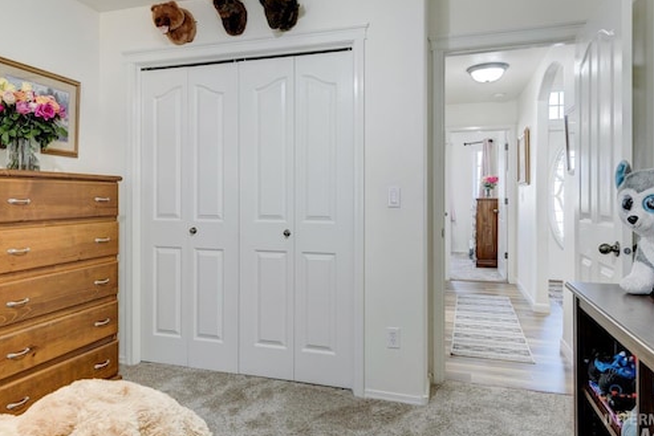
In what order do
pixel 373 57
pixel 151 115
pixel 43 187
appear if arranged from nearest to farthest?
pixel 43 187 < pixel 373 57 < pixel 151 115

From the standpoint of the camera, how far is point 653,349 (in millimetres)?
978

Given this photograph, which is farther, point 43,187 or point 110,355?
point 110,355

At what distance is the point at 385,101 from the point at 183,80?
1.39 meters

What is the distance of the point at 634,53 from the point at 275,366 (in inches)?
100

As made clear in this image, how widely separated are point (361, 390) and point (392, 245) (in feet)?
2.79

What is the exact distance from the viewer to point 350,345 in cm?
265

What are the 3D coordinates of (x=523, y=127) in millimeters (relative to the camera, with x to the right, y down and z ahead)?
(2446, -1135, 5543)

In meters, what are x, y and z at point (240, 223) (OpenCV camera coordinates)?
(-0.56, 0.03, 2.82)

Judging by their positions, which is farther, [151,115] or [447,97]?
[447,97]

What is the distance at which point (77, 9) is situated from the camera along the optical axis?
9.15 feet

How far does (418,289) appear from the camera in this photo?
2489 mm

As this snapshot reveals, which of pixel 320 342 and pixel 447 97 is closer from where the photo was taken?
pixel 320 342

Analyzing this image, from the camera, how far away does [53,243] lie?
2151 millimetres

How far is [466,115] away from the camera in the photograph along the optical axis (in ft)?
20.3

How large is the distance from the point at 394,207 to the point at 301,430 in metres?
1.25

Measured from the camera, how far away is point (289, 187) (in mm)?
2725

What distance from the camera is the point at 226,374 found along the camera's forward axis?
2863mm

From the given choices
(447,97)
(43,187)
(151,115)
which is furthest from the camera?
(447,97)

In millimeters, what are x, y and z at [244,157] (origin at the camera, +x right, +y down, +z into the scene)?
(-531, -395, 2793)

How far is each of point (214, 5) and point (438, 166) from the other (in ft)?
5.56

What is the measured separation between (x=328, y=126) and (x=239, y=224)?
85cm

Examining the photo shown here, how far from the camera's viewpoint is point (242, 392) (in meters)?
2.60
